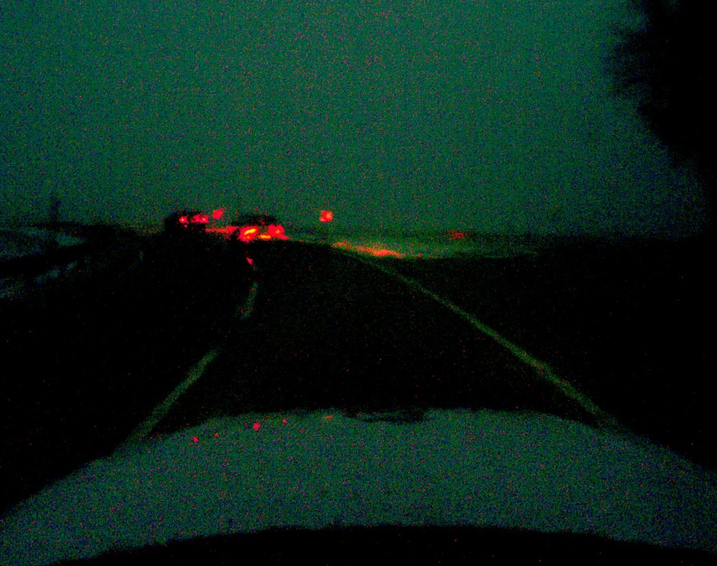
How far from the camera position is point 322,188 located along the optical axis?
2487 centimetres

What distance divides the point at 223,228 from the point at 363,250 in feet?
73.6

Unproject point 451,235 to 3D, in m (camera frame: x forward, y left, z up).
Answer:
(21.94, -3.90, 1.96)

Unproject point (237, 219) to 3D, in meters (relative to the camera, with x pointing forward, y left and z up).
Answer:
(35.11, 8.00, 4.17)

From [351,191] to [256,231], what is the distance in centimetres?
549

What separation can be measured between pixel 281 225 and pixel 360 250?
383 cm

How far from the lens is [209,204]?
38898 millimetres

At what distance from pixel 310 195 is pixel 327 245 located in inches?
143

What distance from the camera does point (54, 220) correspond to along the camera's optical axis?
38.4ft

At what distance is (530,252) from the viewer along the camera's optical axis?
865 inches

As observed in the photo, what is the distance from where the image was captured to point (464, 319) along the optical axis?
7.64m

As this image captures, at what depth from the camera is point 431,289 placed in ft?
34.1

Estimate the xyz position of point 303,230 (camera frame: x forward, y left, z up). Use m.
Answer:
(25.09, 2.61, 2.46)

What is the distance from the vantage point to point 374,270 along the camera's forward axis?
14.0m

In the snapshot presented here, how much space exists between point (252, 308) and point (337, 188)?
16.5 meters

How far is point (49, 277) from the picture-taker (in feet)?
38.9

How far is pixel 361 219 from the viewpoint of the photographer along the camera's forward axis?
25051mm
